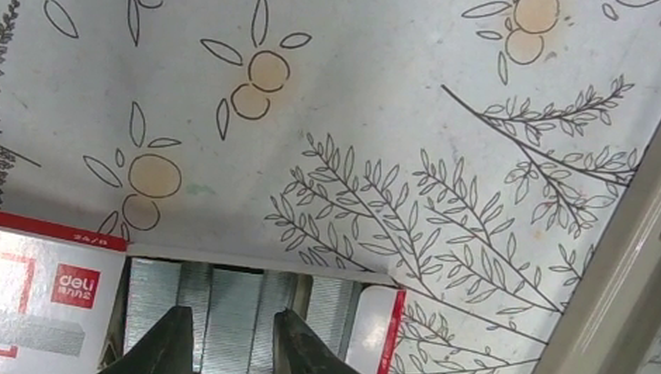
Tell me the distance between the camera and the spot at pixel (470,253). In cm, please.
Approximately 16.1 cm.
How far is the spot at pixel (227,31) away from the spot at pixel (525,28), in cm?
Around 6.7 cm.
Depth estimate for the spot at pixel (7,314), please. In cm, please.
13.4 cm or so.
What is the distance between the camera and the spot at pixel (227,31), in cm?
I'd estimate 13.9 cm.
